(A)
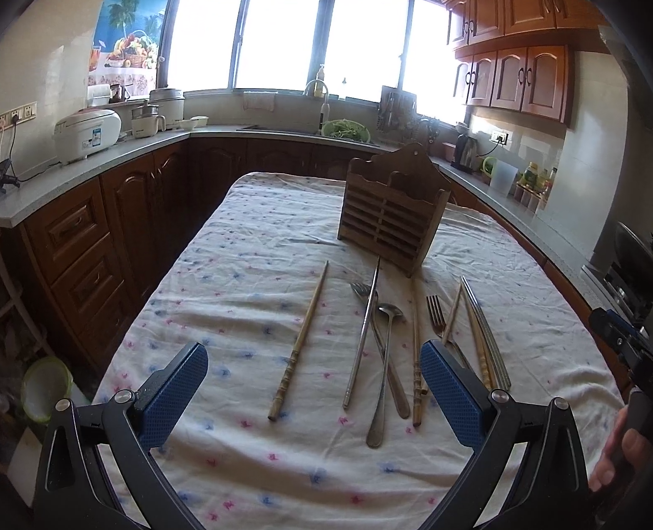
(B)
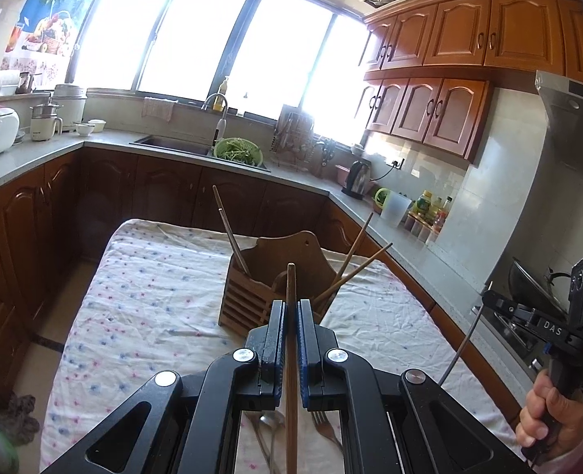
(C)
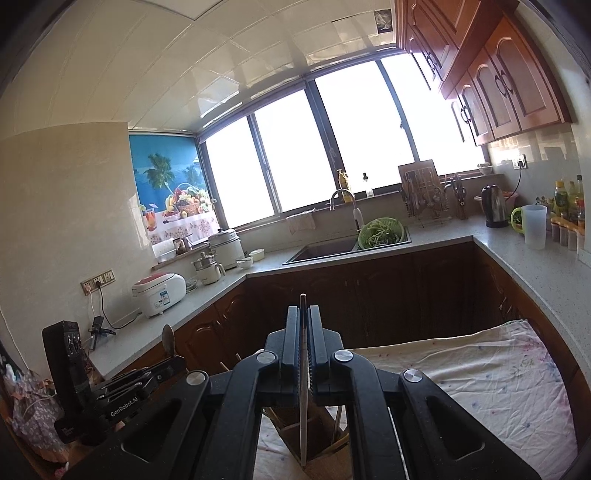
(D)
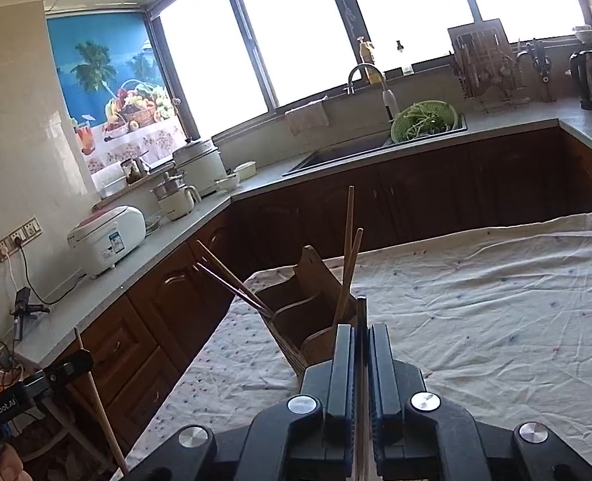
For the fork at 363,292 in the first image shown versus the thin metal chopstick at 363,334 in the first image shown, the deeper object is the fork.
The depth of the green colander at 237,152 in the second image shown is 144.2 centimetres.
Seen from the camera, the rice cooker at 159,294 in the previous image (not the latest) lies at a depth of 111.4 centimetres.
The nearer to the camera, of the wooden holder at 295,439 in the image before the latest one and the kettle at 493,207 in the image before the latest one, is the wooden holder.
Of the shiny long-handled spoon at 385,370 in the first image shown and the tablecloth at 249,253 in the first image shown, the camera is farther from the tablecloth.
